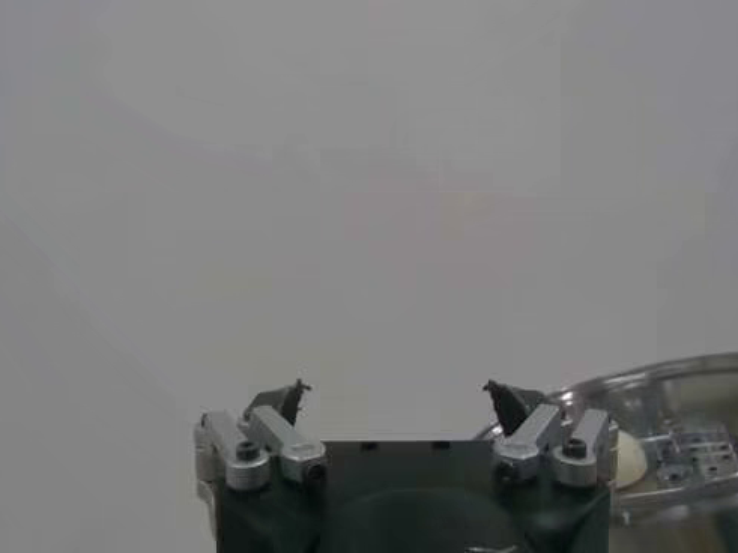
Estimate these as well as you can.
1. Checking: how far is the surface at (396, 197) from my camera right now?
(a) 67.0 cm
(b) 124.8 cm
a
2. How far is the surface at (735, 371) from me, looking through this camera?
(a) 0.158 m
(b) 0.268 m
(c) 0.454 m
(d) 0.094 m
c
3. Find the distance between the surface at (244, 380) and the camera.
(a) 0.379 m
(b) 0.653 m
b
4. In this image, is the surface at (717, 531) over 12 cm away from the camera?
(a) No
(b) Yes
b
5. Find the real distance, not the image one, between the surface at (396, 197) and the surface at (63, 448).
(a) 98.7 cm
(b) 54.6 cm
b
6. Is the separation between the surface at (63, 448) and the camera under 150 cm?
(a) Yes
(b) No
a
